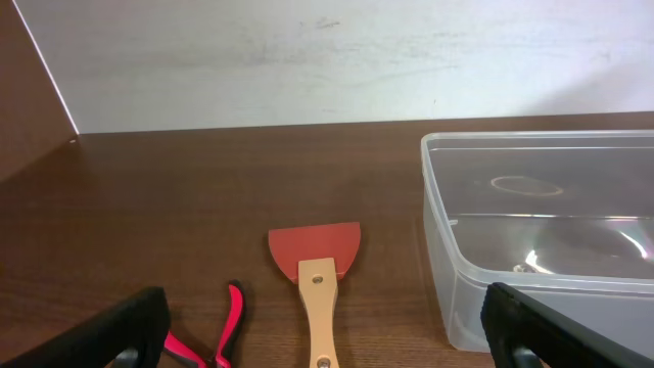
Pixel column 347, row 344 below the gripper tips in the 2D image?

Yes.

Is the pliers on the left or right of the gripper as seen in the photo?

left

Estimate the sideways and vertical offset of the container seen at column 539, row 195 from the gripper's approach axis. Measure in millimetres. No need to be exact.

Move the gripper 220mm to the right and 89mm down.

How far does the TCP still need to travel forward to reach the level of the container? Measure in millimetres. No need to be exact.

232mm or so.

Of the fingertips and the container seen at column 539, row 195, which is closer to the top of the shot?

The container seen at column 539, row 195 is closer to the top edge than the fingertips.

